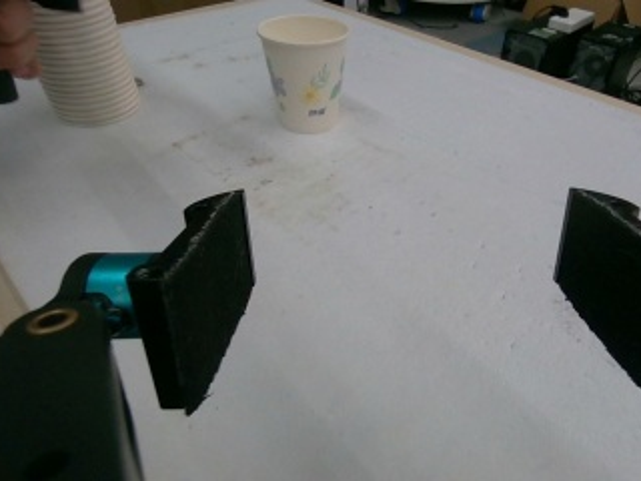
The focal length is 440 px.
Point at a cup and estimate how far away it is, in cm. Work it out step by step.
Pixel: (295, 55)
Edge pixels: (269, 75), (341, 75)
Size in the image = 341 − 269 = 72 px
Physical size ≈ 5.9 cm
Distance from the camera = focal length × physical size / size in the image = 440 × 5.9 / 72 = 36.1 cm
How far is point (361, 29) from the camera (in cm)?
59.9
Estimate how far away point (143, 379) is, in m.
0.207
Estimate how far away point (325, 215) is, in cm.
30.1
